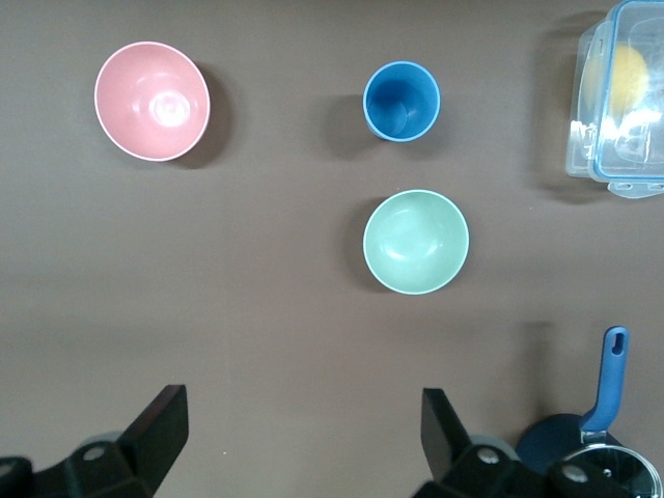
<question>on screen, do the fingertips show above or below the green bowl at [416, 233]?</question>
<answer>below</answer>
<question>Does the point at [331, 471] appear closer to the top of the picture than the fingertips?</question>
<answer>no</answer>
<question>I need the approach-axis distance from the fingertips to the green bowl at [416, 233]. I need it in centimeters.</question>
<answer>40.2</answer>
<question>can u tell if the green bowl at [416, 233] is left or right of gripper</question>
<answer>right</answer>
